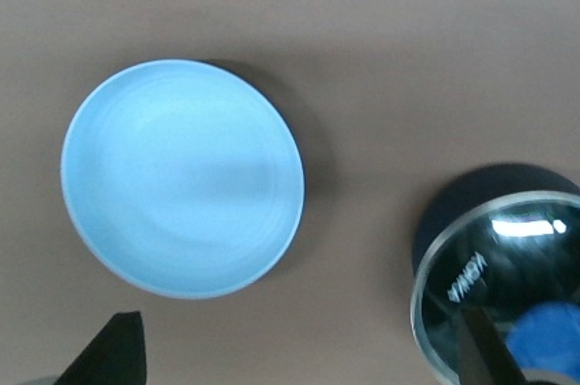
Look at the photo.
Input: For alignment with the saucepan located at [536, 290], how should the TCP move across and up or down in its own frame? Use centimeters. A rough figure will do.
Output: Right by 15 cm, down by 7 cm
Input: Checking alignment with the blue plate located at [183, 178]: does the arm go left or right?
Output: Left
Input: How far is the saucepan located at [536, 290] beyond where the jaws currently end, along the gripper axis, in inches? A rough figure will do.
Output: Around 7 in
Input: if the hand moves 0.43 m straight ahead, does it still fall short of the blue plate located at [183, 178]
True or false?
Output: False
